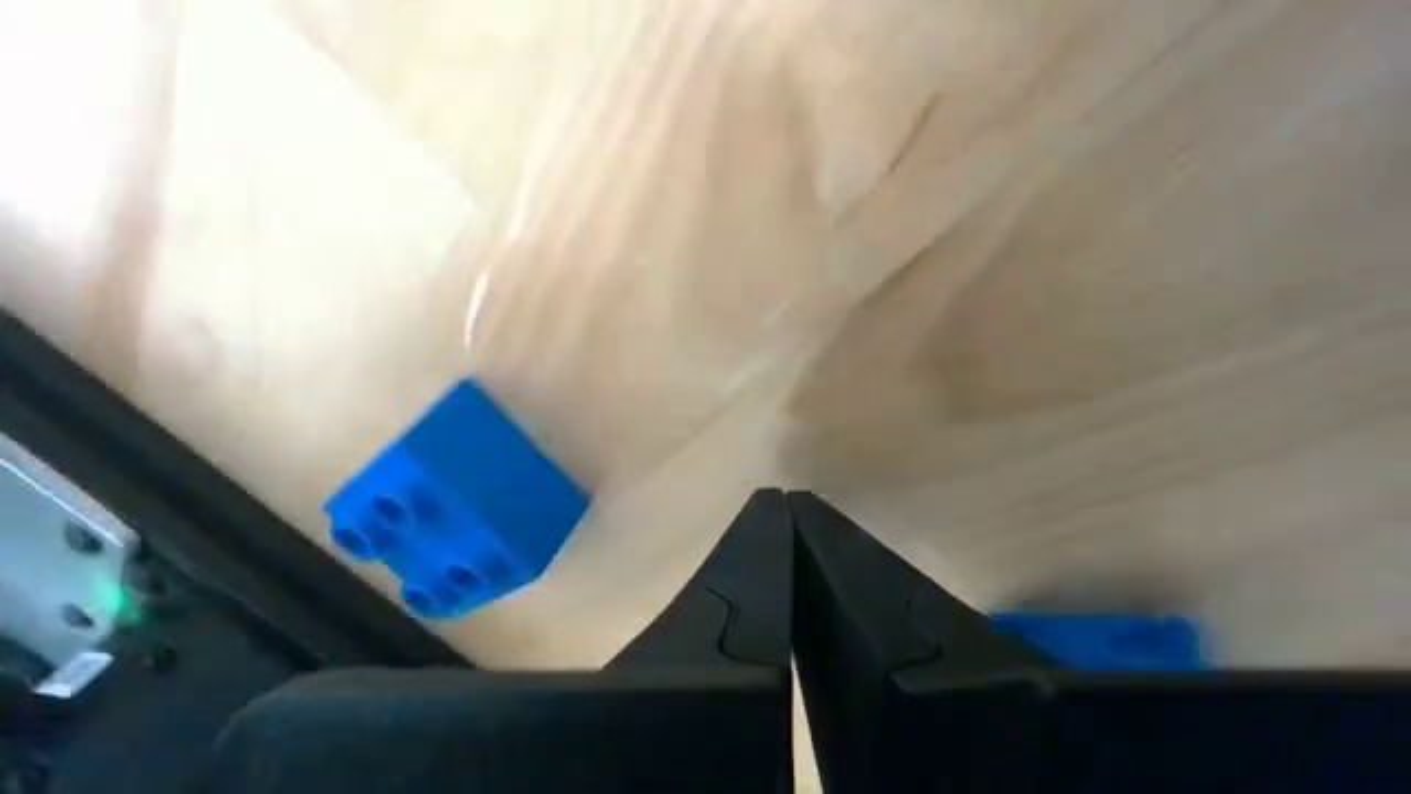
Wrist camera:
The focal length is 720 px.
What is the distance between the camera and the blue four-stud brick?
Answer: About 114 millimeters
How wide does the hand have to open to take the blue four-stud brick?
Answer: About 34 millimeters
